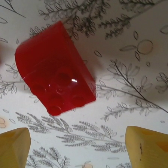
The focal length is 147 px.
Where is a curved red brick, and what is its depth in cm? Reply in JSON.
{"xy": [55, 69], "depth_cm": 7.7}
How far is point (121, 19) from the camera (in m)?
0.080
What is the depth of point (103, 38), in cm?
8.6
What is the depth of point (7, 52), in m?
0.096
